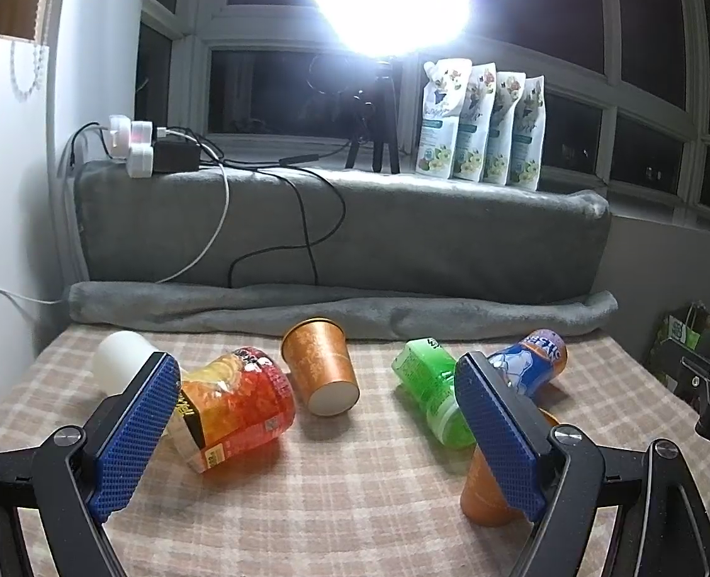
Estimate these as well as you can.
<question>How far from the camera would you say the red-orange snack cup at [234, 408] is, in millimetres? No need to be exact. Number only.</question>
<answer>274</answer>
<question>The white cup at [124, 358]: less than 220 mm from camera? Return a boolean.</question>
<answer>false</answer>
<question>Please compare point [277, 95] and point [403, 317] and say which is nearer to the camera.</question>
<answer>point [403, 317]</answer>
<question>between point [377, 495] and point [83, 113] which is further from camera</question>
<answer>point [83, 113]</answer>
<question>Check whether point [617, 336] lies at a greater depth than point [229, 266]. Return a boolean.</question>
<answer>true</answer>
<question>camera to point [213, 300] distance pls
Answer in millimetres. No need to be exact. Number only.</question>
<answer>479</answer>
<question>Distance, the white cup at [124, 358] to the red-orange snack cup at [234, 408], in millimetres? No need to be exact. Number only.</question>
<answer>120</answer>
